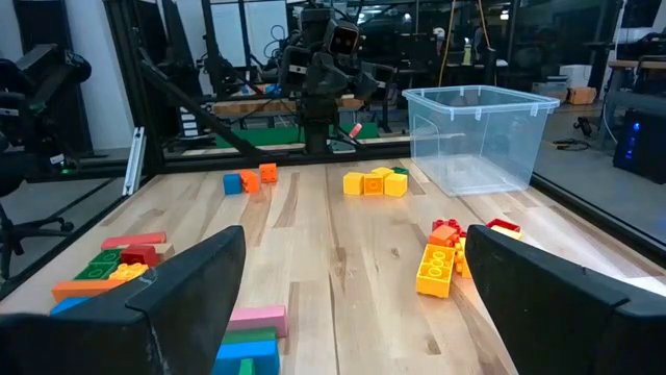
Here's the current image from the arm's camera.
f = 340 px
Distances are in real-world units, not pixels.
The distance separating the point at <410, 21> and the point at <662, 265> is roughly 4460 mm.
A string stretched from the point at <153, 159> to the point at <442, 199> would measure 606 mm.
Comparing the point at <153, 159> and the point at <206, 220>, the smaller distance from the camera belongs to the point at <206, 220>.
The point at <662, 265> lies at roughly 363 mm from the camera.
